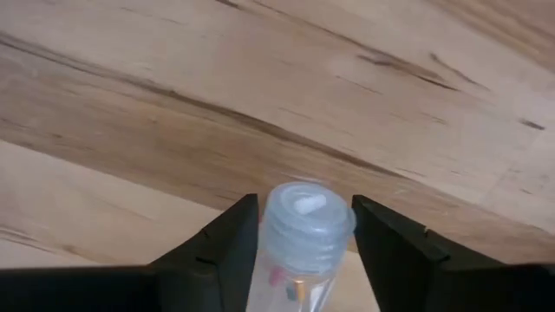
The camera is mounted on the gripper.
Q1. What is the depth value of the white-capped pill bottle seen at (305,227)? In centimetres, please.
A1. Approximately 9.8 centimetres.

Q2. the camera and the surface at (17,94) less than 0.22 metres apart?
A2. Yes.

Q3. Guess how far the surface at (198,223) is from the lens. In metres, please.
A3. Approximately 0.123 metres.

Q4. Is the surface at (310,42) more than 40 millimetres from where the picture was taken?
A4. Yes.

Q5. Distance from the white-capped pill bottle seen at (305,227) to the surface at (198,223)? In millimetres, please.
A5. Approximately 52 millimetres.

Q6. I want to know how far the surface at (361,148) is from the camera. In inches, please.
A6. Approximately 4.2 inches.

